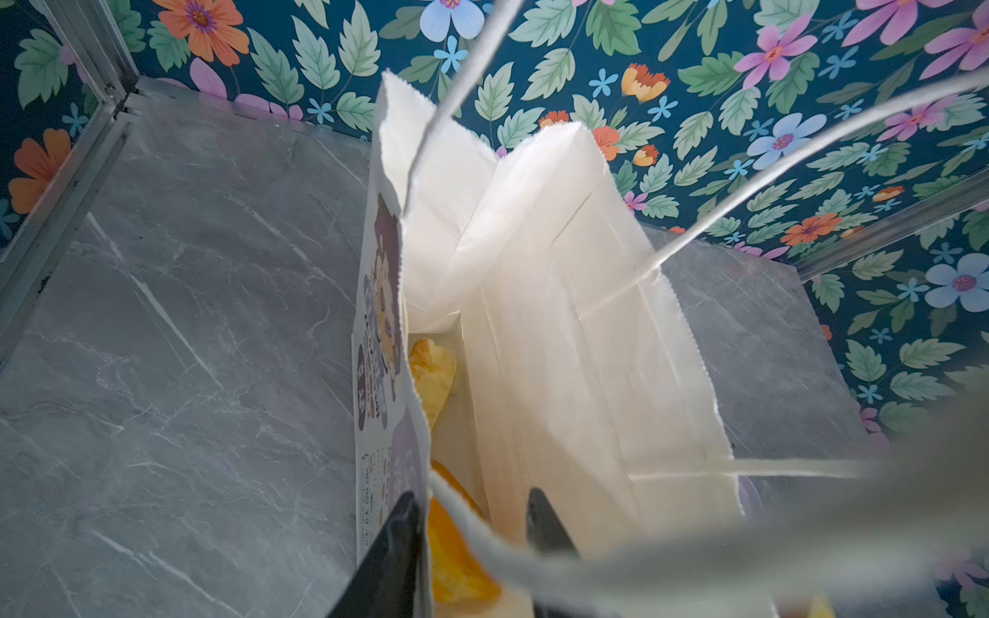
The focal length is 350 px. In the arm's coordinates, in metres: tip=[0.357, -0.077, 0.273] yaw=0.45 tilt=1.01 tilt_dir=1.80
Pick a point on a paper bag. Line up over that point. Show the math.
Paper bag: at (561, 239)
Spot straight below the gripper: (373, 516)
Offset right in the image ≈ 0.058 m
Offset up in the image ≈ 0.120 m
Image right, in the arm's axes = (cos(yaw), sin(yaw)) = (cos(0.45), sin(0.45)) = (0.900, 0.435)
Image up, in the arm's axes = (-sin(yaw), cos(yaw)) = (-0.435, 0.900)
Move = offset right * image right + offset up * image up = 0.058 * (0.900, 0.435) + 0.120 * (-0.435, 0.900) = (0.000, 0.133) m
New position = tip + move = (0.357, -0.077) + (0.000, 0.133) = (0.357, 0.056) m
Distance to move = sqrt(0.000^2 + 0.133^2) = 0.133 m
Lined up before the move (within 0.02 m)? 0.133 >= 0.02, so no
